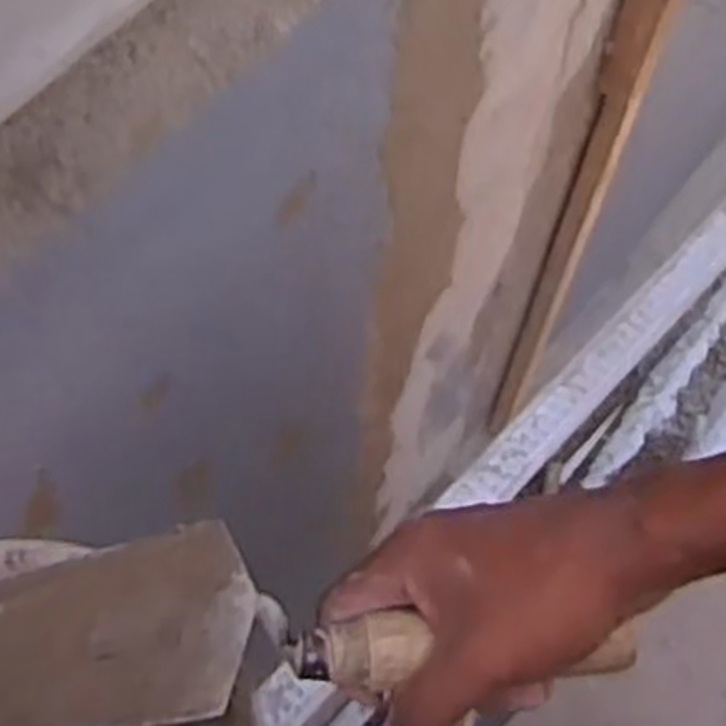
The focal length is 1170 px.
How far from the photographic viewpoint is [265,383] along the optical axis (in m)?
1.290

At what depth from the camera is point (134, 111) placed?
771mm

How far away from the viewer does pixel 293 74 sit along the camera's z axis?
3.021ft

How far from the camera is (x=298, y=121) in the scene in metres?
0.981

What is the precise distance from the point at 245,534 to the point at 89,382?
2.179 feet

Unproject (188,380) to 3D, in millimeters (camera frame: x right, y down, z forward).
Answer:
(-168, 17, 1118)

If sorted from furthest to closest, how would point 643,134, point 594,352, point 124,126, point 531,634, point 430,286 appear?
point 643,134 > point 430,286 > point 594,352 > point 124,126 > point 531,634

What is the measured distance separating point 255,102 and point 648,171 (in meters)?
1.835

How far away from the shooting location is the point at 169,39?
2.479ft

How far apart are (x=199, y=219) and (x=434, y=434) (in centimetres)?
136.1

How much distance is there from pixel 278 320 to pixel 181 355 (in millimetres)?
154

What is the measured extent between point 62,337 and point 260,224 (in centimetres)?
24.7

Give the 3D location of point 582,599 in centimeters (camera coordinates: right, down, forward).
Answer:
(8.2, 8.8, 43.7)

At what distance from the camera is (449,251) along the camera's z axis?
5.099 feet

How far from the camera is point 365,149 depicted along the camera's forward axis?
113.7cm

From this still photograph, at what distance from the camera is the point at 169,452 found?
1.193 m

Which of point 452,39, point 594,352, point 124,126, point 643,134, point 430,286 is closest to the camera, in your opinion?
point 124,126

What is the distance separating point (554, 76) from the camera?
146.7 cm

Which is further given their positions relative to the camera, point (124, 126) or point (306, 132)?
point (306, 132)

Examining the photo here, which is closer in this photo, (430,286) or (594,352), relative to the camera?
(594,352)

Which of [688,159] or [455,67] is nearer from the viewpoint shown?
[455,67]

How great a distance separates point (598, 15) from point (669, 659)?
0.915m

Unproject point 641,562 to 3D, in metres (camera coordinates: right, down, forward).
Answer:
(0.102, 0.073, 0.431)
